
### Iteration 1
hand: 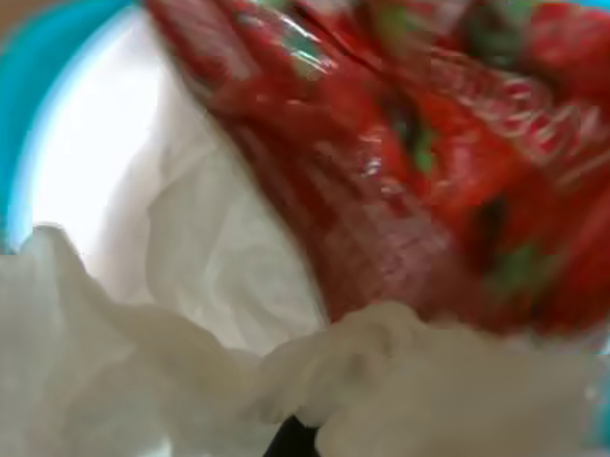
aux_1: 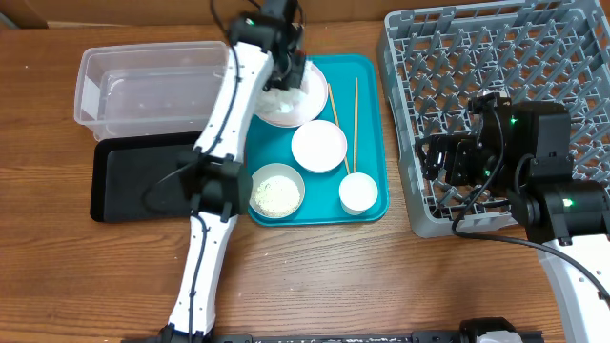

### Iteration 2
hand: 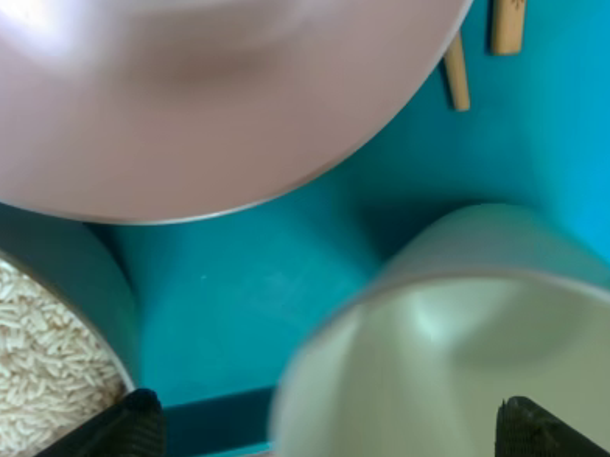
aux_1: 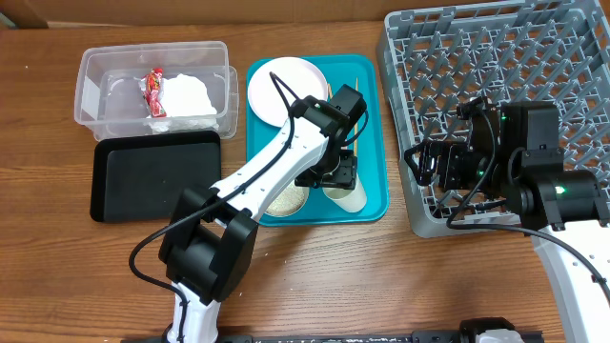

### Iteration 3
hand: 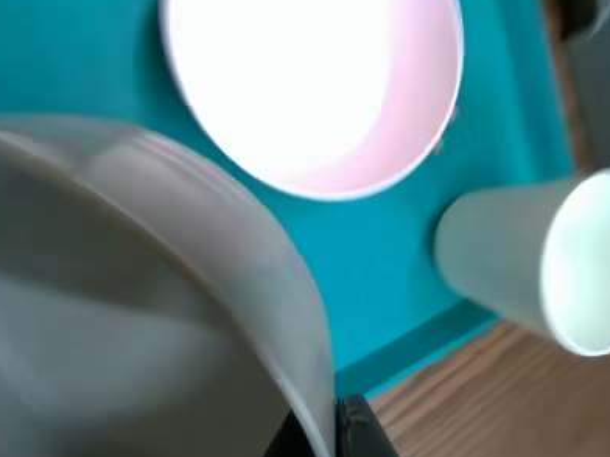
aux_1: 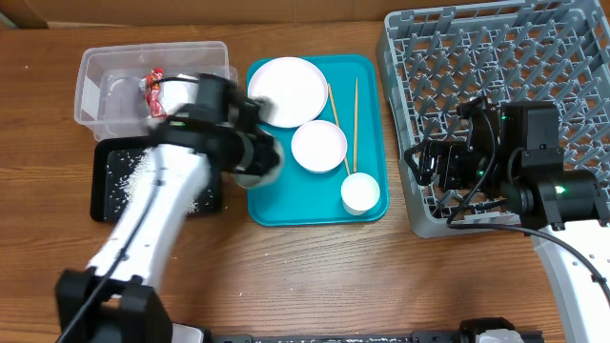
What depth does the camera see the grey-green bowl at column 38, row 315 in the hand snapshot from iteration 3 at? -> 13 centimetres
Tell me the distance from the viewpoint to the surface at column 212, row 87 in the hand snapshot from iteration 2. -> 12 centimetres
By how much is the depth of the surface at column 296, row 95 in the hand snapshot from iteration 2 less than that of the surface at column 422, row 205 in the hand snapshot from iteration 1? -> 7 centimetres
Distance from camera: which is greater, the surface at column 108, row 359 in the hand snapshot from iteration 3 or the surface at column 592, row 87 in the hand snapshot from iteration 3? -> the surface at column 592, row 87 in the hand snapshot from iteration 3
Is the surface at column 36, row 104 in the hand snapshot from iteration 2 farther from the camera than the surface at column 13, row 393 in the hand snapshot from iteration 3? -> no
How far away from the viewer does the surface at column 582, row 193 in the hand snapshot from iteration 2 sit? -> 15 centimetres
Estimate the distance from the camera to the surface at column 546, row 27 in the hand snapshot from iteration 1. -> 16 centimetres
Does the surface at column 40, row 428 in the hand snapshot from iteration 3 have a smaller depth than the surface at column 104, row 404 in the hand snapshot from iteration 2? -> yes
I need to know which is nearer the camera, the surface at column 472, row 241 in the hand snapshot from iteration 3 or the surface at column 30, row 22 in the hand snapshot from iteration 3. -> the surface at column 30, row 22 in the hand snapshot from iteration 3
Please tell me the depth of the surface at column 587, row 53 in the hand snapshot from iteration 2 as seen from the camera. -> 14 centimetres
